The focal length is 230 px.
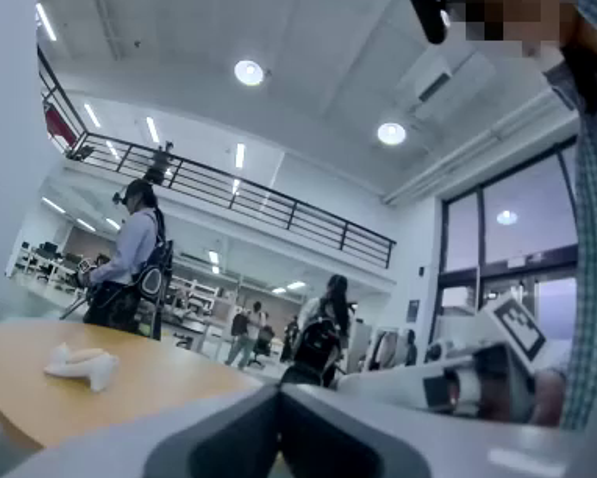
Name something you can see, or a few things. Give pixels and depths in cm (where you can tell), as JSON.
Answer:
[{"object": "table", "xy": [57, 413]}, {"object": "soap", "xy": [80, 363], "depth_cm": 31.9}]

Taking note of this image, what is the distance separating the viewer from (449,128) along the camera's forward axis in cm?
362.2

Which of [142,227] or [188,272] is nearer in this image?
[142,227]

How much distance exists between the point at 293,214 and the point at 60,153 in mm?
4350

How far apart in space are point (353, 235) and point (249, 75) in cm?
321.0

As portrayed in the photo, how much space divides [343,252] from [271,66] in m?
3.491

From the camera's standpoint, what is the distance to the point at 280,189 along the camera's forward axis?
14.093 ft

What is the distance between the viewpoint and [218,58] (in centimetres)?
366.1

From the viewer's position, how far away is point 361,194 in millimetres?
4699

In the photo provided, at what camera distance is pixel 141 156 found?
3678mm

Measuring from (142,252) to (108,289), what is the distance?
276mm

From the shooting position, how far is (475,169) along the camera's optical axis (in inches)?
125.76

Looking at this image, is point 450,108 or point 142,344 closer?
point 142,344

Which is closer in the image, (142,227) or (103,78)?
(142,227)

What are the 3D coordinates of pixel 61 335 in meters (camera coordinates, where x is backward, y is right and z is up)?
(-0.470, -0.726, -0.279)

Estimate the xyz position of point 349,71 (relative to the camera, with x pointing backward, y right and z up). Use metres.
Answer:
(-3.505, 0.878, 2.749)

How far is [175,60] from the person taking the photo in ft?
12.215

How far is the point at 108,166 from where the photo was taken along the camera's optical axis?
11.593 feet
